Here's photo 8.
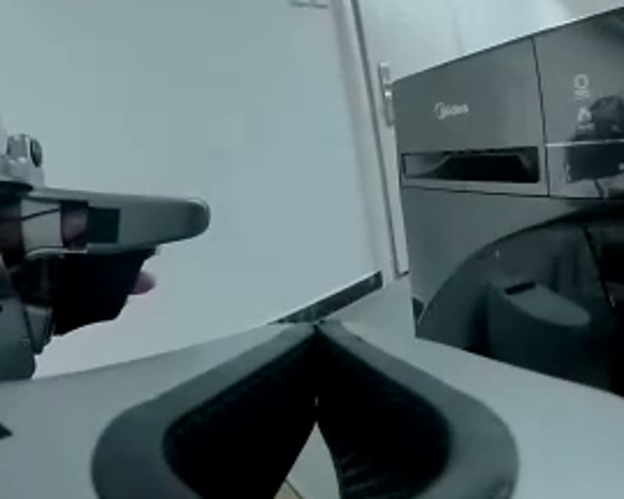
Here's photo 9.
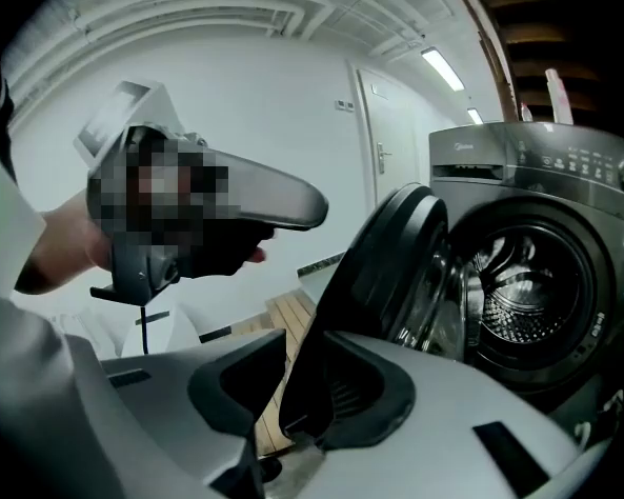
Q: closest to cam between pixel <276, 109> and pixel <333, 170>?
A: Pixel <276, 109>.
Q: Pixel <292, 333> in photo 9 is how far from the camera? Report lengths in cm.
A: 92.2 cm.
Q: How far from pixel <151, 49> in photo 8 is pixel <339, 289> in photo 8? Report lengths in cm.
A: 128.5 cm.
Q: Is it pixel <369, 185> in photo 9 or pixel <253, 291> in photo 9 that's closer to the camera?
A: Pixel <253, 291> in photo 9.
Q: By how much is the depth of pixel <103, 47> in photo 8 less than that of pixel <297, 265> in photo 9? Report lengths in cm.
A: 42.2 cm.
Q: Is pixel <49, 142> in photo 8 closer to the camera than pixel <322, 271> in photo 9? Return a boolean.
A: True
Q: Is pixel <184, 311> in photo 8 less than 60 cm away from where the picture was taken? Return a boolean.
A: False
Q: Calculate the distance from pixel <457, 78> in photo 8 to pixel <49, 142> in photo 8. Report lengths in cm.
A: 118.3 cm.
